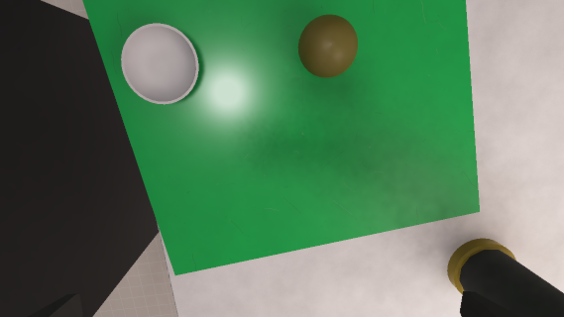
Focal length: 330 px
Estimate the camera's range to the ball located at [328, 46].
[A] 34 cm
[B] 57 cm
A

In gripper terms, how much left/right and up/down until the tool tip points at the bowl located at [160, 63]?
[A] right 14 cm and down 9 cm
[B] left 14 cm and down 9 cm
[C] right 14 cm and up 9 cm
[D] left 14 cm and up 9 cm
D

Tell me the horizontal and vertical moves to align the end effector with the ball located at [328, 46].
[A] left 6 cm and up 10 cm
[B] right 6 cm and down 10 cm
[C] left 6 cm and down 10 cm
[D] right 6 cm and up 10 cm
D

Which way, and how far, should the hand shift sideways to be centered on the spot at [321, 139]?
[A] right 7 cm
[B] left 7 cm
A

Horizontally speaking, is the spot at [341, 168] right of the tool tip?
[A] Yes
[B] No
A

